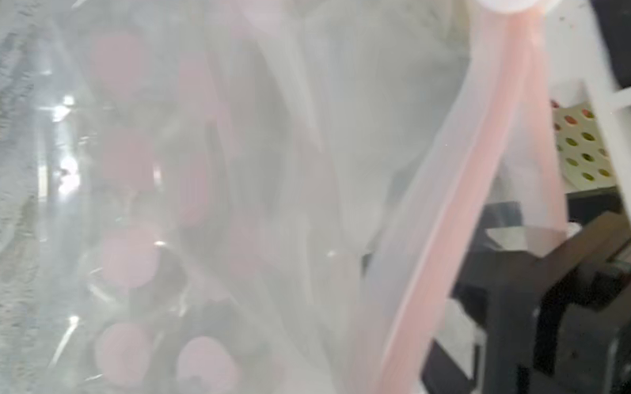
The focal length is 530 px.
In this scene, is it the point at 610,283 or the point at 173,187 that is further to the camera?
the point at 173,187

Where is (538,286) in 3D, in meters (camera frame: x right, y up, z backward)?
(0.058, -0.021, -0.136)

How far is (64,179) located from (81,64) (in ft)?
0.193

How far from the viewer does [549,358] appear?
0.143m

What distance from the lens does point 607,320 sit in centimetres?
12.8

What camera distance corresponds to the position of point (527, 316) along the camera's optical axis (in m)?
0.136

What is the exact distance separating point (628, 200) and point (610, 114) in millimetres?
22

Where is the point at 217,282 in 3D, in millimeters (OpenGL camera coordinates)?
(-50, -40, -294)

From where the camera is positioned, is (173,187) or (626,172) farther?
(173,187)

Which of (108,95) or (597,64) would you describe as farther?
(108,95)

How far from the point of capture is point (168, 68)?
11.98 inches

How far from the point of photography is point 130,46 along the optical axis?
302mm

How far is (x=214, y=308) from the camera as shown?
0.292 m

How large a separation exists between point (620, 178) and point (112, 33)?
0.267 meters

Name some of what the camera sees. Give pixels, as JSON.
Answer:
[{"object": "clear zip-top bag", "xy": [197, 140]}]

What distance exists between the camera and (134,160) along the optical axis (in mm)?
295

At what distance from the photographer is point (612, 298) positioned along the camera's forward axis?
13.9cm

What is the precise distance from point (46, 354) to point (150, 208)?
0.077 m
